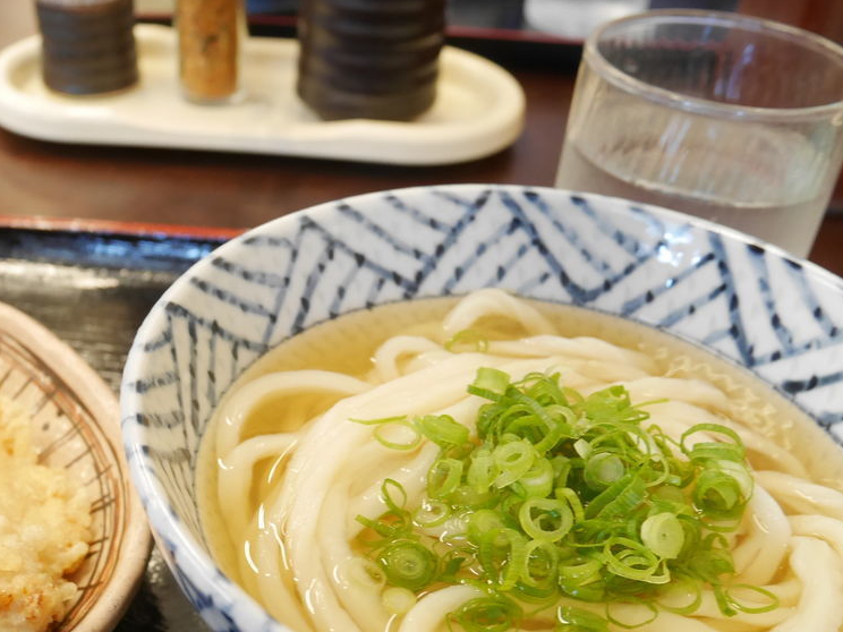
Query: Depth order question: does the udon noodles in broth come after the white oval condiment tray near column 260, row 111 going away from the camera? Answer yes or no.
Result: no
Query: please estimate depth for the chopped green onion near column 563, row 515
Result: 241 mm
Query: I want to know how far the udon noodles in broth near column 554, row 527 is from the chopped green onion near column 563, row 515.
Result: 3 mm
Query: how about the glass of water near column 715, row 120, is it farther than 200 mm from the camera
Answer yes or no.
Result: yes
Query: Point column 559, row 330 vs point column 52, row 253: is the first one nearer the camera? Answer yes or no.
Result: yes
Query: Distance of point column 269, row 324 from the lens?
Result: 282 mm
